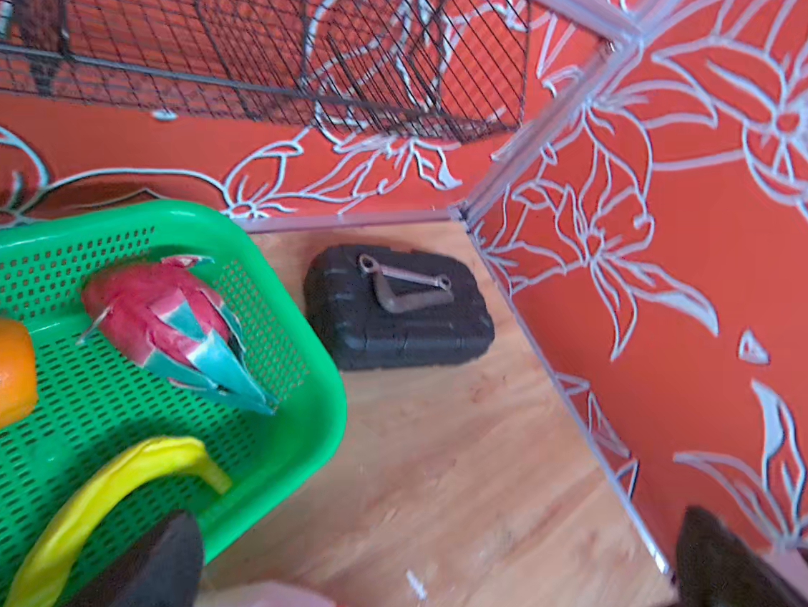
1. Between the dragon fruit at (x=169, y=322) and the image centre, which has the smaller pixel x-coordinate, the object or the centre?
the object
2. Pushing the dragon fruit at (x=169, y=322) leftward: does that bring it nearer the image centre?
no
